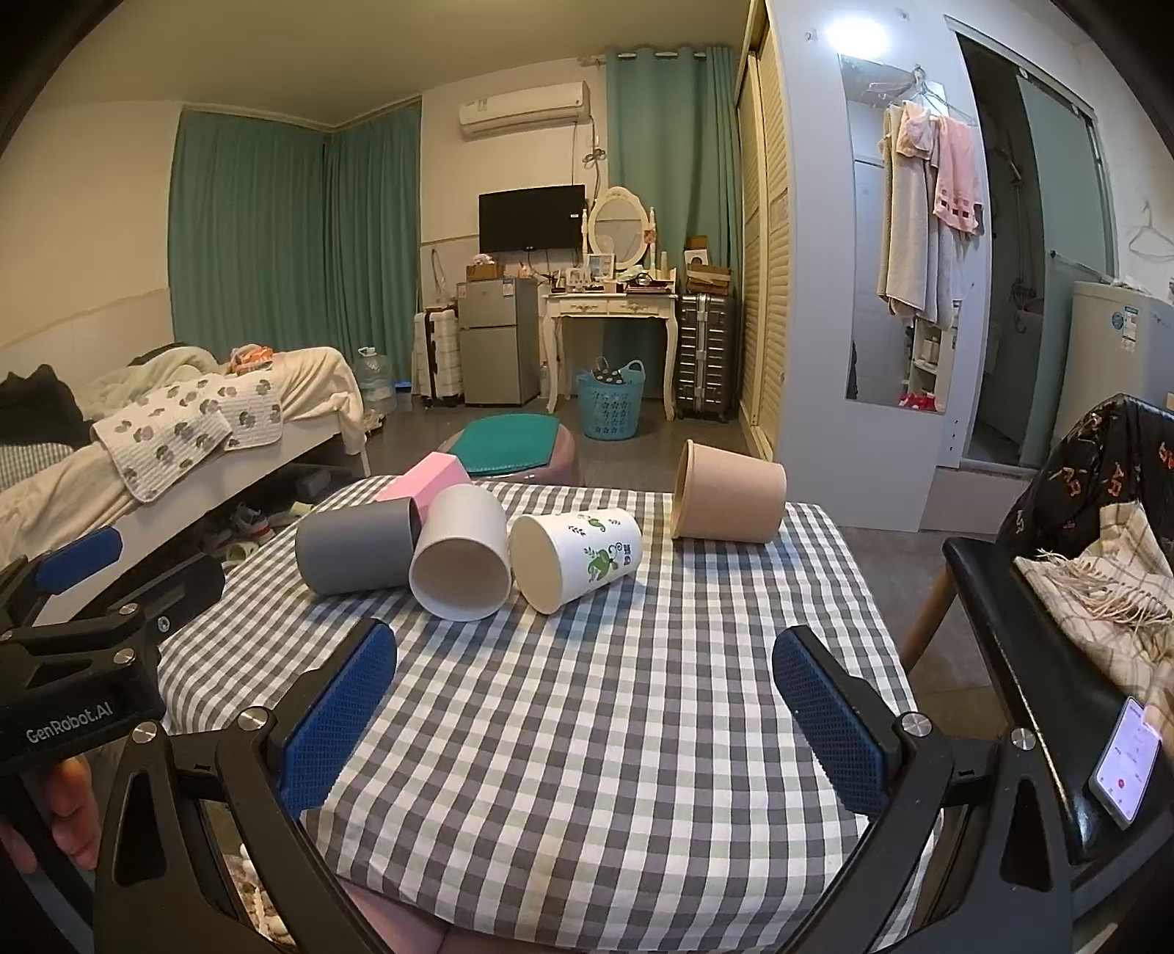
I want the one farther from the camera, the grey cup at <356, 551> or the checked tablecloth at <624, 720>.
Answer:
grey cup
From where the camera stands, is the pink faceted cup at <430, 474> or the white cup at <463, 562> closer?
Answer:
white cup
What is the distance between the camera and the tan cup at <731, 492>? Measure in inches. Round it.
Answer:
14
